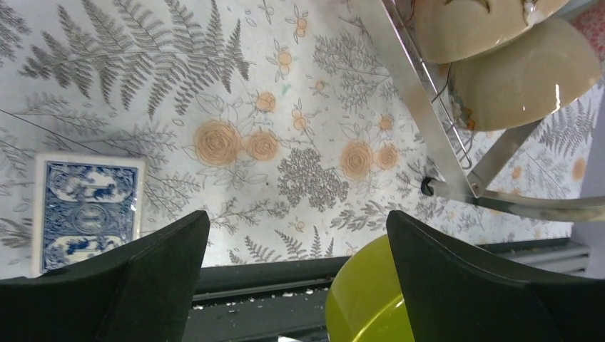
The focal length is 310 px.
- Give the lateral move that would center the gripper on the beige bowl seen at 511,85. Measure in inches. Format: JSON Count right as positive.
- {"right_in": 6.6}
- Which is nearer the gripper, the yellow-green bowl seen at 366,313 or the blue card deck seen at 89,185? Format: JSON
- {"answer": "yellow-green bowl"}
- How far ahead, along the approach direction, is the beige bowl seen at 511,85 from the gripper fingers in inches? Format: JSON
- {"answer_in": 5.0}
